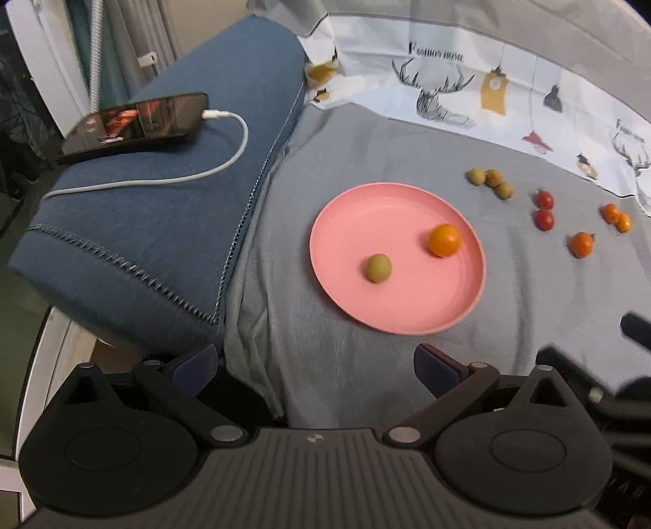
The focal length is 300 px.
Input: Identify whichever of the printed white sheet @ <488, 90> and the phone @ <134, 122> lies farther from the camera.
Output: printed white sheet
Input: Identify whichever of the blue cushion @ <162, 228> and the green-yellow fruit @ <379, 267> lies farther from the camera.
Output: green-yellow fruit
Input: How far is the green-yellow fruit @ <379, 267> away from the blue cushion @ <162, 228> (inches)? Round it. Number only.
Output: 8
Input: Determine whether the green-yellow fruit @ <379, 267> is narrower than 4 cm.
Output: yep
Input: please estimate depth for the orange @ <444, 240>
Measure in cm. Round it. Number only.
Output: 32
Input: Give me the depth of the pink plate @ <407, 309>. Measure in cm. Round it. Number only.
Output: 30
